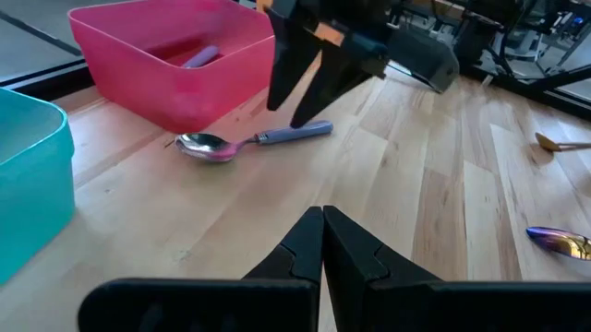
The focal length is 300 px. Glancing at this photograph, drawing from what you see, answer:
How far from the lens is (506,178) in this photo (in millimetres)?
336

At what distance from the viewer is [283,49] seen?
237 millimetres

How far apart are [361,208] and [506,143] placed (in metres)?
0.29

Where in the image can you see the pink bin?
(165,55)

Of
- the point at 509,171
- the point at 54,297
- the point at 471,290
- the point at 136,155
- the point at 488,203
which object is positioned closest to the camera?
the point at 471,290

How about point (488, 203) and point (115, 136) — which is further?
point (488, 203)

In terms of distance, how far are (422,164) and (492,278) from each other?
0.13m

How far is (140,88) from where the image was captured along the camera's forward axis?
0.24 m

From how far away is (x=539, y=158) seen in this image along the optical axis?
394mm

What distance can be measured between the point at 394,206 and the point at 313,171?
76 millimetres

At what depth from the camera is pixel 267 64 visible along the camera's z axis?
0.32 m

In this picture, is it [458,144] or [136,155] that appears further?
[458,144]

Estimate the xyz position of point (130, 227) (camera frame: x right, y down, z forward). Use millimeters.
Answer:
(-103, 36, 184)

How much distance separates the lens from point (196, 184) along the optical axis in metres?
0.22

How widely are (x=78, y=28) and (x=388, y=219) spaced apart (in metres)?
0.28

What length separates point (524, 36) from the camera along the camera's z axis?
268.0 cm

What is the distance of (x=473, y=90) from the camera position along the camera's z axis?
0.53 m

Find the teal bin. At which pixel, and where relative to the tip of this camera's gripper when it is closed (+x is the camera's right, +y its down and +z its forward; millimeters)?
[32,175], offset (-133, -16, 28)

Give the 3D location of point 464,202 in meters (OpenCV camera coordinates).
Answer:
(0.160, 0.033, 0.285)
